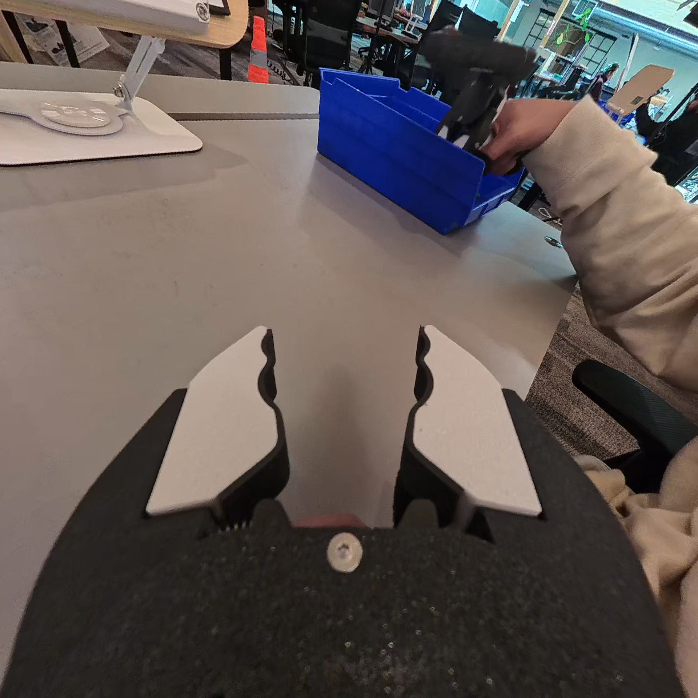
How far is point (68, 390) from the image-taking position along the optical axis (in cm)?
17.1

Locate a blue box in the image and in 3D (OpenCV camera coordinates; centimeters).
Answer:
(396, 158), at (6.7, -26.5, 40.7)

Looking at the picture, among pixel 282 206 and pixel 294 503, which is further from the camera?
pixel 282 206

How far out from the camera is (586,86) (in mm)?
3556

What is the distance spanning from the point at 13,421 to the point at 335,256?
27.4 cm

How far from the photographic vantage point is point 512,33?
484.4 cm

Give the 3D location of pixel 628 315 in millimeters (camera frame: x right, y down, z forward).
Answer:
(347, -42, 364)

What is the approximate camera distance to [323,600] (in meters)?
0.04

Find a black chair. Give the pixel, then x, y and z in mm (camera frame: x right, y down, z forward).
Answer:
(634, 408), at (365, 75, 374)

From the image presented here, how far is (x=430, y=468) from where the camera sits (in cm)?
6.7

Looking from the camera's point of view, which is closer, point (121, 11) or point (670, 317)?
point (121, 11)

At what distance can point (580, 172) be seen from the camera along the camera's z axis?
13.57 inches

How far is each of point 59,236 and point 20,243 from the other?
0.94 inches

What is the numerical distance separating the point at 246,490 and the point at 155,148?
45.0cm

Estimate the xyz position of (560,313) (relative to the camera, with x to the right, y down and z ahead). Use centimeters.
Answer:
(27.6, -4.6, 38.1)

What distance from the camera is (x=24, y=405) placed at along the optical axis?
0.525 ft

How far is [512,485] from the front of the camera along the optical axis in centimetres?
6.3

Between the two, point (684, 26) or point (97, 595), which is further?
point (684, 26)

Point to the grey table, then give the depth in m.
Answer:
(189, 283), 0.244 m

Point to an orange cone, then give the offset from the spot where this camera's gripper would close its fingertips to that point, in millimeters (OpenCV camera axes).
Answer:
(259, 49), offset (-433, -1436, 1269)

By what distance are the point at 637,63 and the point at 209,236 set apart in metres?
6.91
